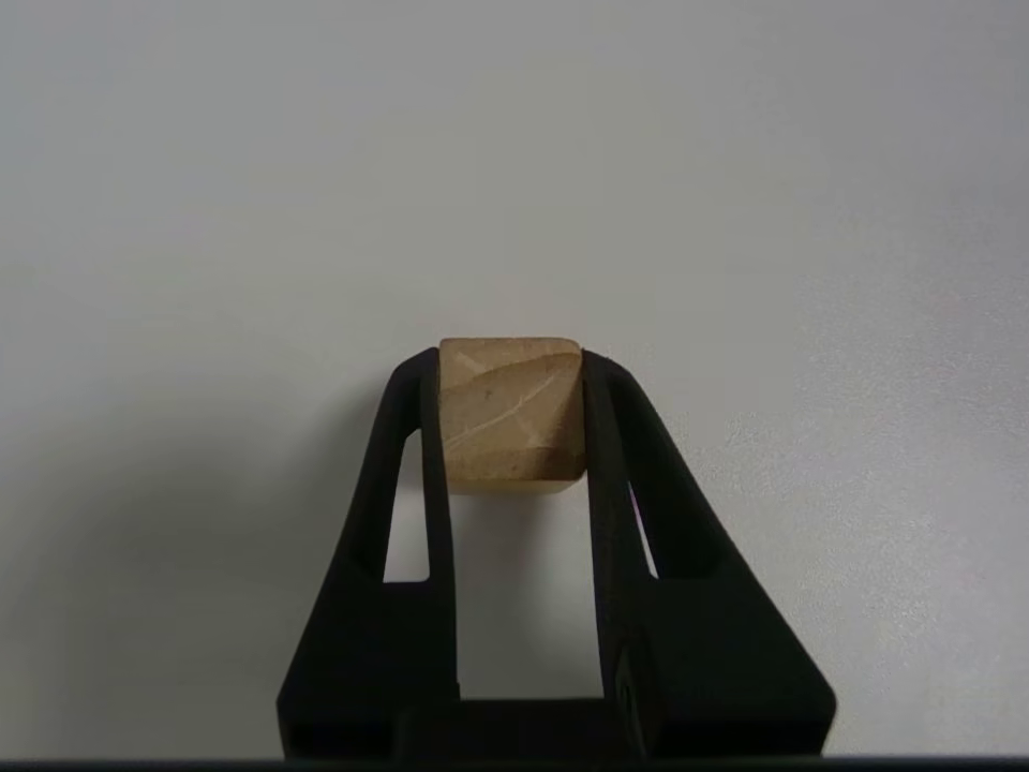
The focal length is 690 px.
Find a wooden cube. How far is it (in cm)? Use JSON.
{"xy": [511, 413], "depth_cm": 11.7}
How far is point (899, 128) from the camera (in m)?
0.15
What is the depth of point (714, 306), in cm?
15.0
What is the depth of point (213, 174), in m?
0.17
